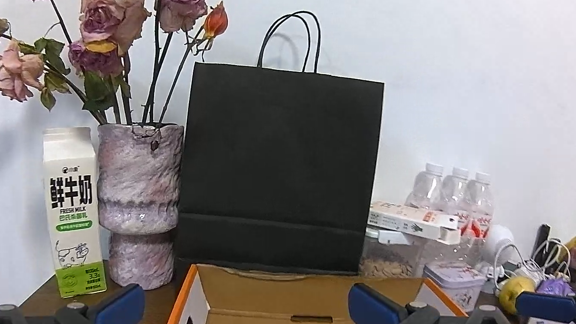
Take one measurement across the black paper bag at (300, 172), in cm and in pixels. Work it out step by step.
Physical span ≈ 25.0 cm
Edge pixels: (182, 159), (372, 181)
Span in pixels = √((372 - 182)² + (181 - 159)²) = 191 px
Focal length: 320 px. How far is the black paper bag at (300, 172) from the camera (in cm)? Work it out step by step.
Distance from the camera = focal length × physical span / span in pixels = 320 × 25.0 / 191 = 41.9 cm
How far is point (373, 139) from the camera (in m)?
0.38
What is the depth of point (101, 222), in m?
0.41
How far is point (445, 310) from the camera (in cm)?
33.3
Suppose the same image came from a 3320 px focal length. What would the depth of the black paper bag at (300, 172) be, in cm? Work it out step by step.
Distance from the camera = focal length × physical span / span in pixels = 3320 × 25.0 / 191 = 434.6 cm
